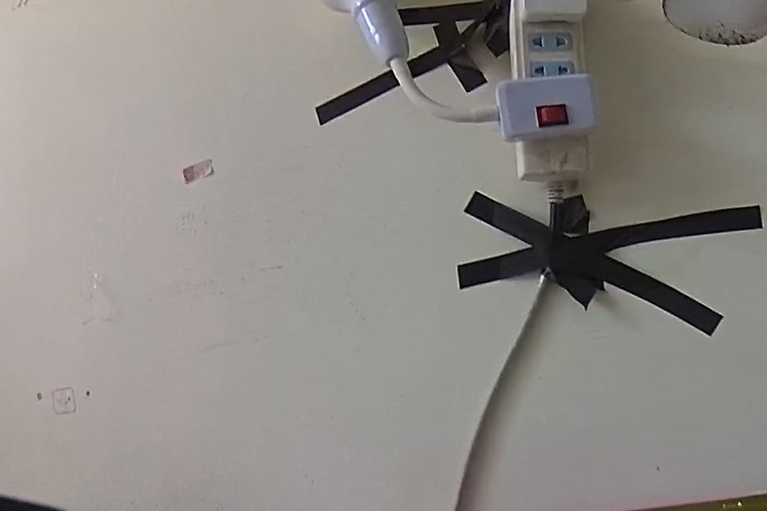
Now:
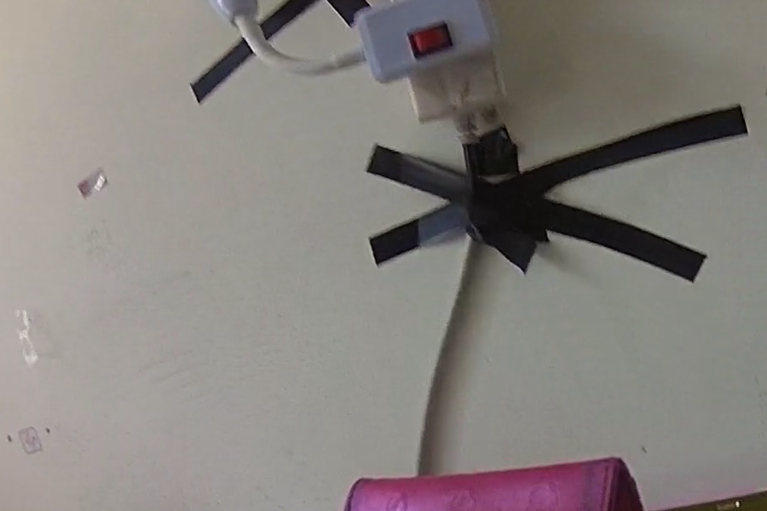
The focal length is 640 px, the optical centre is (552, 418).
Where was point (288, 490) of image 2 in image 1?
[336, 475]
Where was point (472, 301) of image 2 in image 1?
[536, 328]
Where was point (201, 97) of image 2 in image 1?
[324, 119]
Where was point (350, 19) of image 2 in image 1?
[472, 85]
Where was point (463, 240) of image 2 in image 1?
[537, 279]
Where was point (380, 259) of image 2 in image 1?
[464, 284]
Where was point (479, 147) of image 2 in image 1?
[562, 207]
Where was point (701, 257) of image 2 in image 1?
[719, 317]
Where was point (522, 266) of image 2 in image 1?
[584, 305]
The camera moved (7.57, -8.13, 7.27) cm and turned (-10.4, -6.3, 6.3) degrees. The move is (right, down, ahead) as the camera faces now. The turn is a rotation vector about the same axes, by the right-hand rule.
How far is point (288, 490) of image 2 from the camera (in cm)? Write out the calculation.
In image 1: (336, 475)
Lens distortion: too large to triangulate
Depth ≈ 43.7 cm
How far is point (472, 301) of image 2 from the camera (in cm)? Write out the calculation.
In image 1: (536, 328)
Lens distortion: small
Corrected for the turn = (536, 328) rotated by (10.4, 6.3, -6.3) degrees = (591, 203)
Disparity in x = 591 - 472 = 119 px
Pixels from centre = 591 - 552 = 39 px
Depth = (focal length × move right - pixels from centre × move ahead) / disparity = (640 × 7.57 - 39 × 7.27) / 119 = (4844.8 - 283.53) / 119 = 4561.27 / 119 = 38.3 cm
